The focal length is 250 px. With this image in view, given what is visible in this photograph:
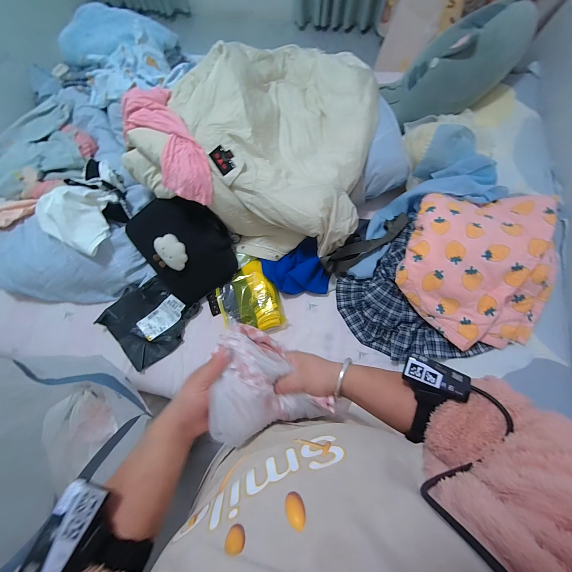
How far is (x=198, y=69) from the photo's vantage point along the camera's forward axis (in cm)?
68.3

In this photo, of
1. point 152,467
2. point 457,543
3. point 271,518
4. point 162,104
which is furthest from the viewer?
point 162,104

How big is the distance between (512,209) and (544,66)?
0.64 m

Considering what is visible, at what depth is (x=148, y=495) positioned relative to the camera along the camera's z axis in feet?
0.87

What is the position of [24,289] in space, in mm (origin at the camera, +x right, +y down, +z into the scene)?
(-839, 13, 802)

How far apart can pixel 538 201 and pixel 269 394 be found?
854 millimetres

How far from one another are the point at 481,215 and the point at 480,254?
0.13 meters

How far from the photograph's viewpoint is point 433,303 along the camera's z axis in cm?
65.7

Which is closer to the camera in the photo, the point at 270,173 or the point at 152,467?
the point at 152,467

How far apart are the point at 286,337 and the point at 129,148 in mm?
701

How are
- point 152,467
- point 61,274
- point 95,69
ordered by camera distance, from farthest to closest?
point 95,69 → point 61,274 → point 152,467

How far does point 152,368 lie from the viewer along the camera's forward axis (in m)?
0.79

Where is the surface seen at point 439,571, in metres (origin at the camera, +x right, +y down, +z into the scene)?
(0.086, 0.159, 0.139)

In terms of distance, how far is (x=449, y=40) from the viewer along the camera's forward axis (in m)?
0.79

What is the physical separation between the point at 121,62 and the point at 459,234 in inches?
50.34

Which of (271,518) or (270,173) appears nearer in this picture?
(271,518)

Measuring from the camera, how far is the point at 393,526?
16.7 centimetres

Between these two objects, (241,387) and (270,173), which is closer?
(241,387)

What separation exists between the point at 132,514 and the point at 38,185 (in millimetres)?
1053

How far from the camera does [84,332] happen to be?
82.9 centimetres

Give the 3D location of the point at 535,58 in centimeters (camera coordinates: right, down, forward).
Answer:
(94.1, -85.6, 94.2)

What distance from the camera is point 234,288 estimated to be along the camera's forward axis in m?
0.80

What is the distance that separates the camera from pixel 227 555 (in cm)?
17.7
